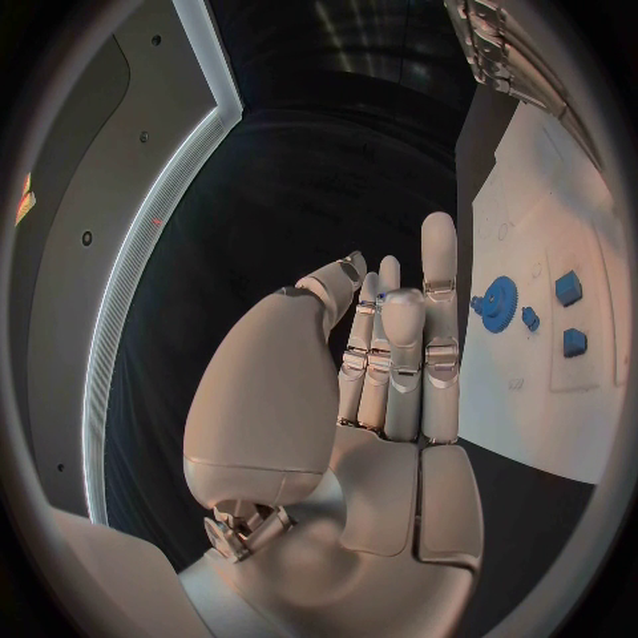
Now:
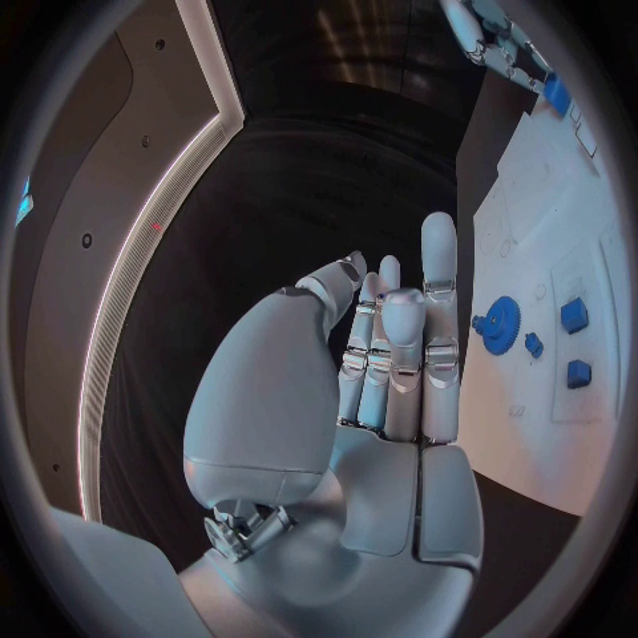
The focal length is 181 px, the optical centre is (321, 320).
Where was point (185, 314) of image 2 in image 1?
[187, 306]
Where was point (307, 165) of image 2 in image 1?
[307, 155]
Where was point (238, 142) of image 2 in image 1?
[237, 134]
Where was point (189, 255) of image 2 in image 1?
[190, 248]
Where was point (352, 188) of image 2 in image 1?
[352, 177]
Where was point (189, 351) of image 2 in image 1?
[192, 343]
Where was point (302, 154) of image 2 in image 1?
[301, 145]
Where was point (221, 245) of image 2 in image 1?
[222, 237]
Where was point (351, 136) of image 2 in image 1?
[350, 126]
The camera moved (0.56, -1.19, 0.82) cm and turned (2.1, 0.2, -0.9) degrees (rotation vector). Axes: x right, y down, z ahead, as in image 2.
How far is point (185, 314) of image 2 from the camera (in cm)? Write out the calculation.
In image 1: (187, 306)
Lens distortion: too large to triangulate
Depth: about 70.2 cm
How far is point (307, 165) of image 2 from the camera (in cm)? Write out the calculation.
In image 1: (307, 155)
Lens distortion: too large to triangulate
Depth: about 80.0 cm
